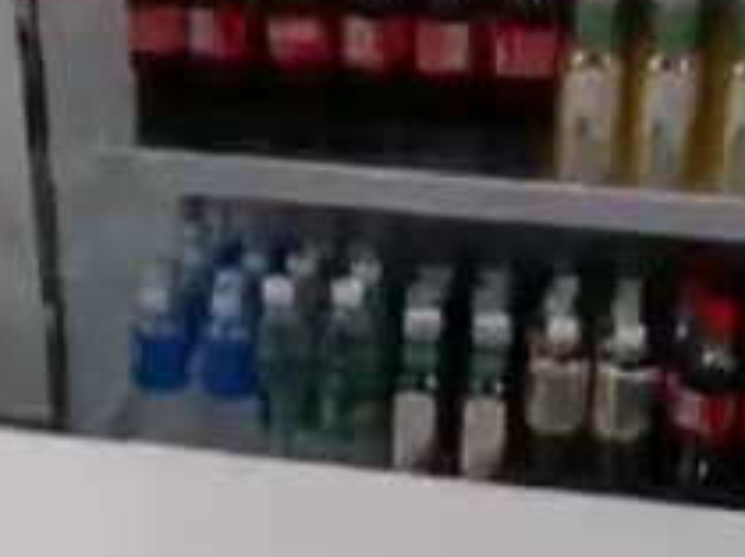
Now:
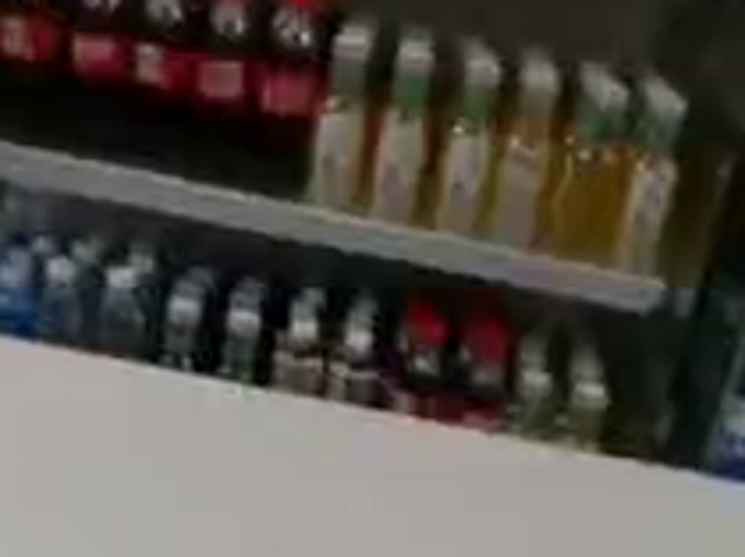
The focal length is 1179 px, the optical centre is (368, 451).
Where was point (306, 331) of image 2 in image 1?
[566, 331]
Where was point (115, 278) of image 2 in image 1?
[340, 292]
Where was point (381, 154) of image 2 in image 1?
[644, 110]
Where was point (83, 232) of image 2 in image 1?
[297, 242]
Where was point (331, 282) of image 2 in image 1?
[587, 267]
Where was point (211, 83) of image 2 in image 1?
[432, 53]
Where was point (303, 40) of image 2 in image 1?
out of view
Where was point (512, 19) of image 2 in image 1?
out of view
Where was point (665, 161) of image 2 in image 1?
out of view
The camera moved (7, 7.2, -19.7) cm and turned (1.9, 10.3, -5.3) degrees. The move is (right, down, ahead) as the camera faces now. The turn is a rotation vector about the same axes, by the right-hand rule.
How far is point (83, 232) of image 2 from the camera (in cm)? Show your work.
In image 1: (297, 242)
Lens distortion: small
With the camera's turn undone = (297, 242) rotated by (-1.9, -10.3, 5.3) degrees = (99, 262)
Shift in y = 262 − 232 = 30 px
Pixels from centre = 262 − 451 = -189 px
Depth = (focal length × move down − pixels from centre × move ahead) / shift = (1179 × 7.2 − (-189) × (-19.7)) / 30 = (8488.8 − 3723.3) / 30 = 4765.5 / 30 = 158.8 cm
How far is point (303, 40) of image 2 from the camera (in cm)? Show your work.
In image 1: out of view, so can't triangulate
Estimated depth ≈ 130.8 cm
